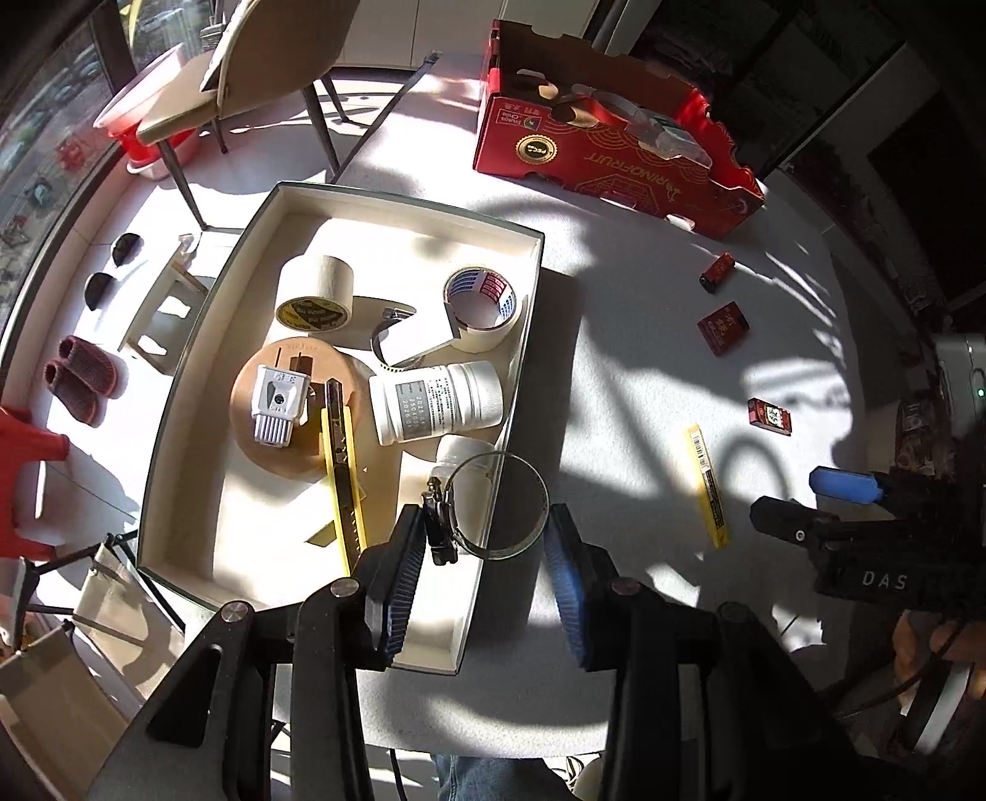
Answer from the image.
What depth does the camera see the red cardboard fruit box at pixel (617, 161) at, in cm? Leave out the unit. 25.9
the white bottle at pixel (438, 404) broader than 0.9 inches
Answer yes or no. yes
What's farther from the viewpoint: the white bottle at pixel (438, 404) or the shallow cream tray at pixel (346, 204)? shallow cream tray
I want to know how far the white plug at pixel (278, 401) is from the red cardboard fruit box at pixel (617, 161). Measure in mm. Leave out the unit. 322
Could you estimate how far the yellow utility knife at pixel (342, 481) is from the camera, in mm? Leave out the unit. 194
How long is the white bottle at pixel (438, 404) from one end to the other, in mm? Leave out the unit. 69
